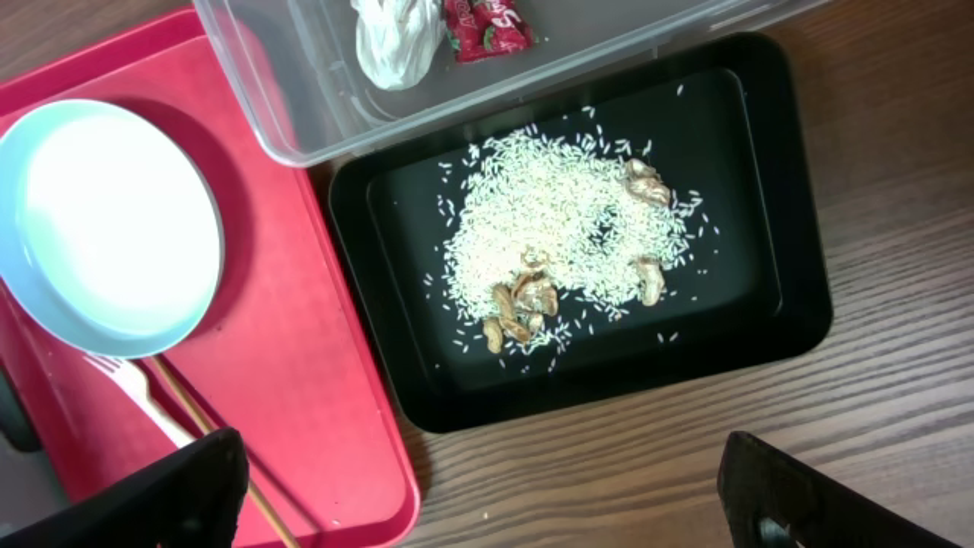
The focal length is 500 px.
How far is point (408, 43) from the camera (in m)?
0.284
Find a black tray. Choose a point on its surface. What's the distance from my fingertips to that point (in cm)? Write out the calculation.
Where the fingertips would meet: at (481, 454), depth ≈ 9.5 cm
Black tray: at (722, 128), depth ≈ 30.2 cm
Ahead = object depth - fingertip depth = 30.2 - 9.5 = 20.7 cm
Right of the fingertips ≈ 14.8 cm
Down from the fingertips ≈ -12.4 cm
Straight-line distance = sqrt(ahead^2 + right^2 + down^2) = sqrt(20.7^2 + 14.8^2 + (-12.4)^2) = 28.3 cm
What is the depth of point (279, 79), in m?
0.266
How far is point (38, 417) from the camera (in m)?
0.401
